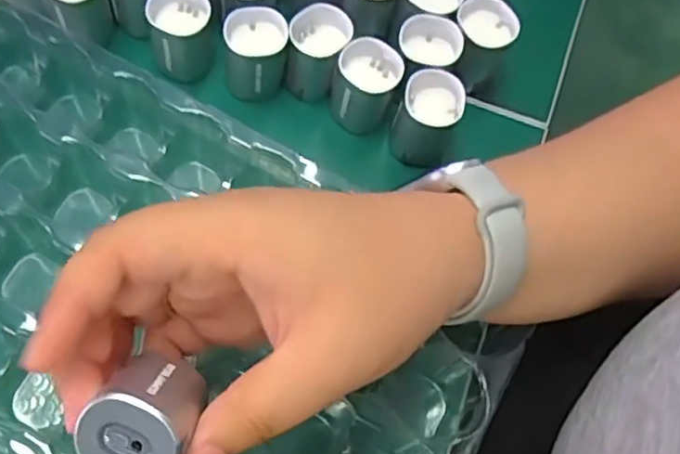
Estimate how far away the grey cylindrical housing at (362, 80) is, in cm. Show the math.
Endpoints: (366, 37), (366, 134)
Physical size ~ 4.8 cm
Size in pixels = 134 - 37 = 97 px
Focal length ~ 660 px
Depth = focal length * physical size / size in pixels = 660 * 4.8 / 97 = 32.7 cm
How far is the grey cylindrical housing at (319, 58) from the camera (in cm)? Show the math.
Endpoints: (333, 5), (293, 96)
Physical size ~ 5.0 cm
Size in pixels = sqrt((333 - 293)**2 + (96 - 5)**2) = 99 px
Depth = focal length * physical size / size in pixels = 660 * 5.0 / 99 = 33.3 cm
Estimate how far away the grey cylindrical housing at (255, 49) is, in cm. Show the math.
Endpoints: (254, 6), (254, 102)
Physical size ~ 4.8 cm
Size in pixels = 102 - 6 = 96 px
Depth = focal length * physical size / size in pixels = 660 * 4.8 / 96 = 33.0 cm
